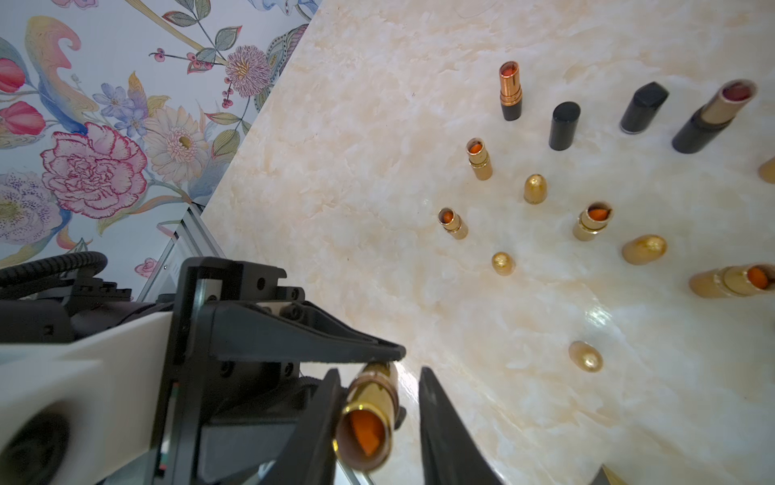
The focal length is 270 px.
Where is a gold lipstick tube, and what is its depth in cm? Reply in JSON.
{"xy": [361, 441], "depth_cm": 7.5}
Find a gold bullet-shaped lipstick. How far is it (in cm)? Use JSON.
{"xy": [477, 152], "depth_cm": 24.9}
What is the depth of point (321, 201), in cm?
40.6
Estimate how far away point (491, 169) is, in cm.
28.5
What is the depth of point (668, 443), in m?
0.20
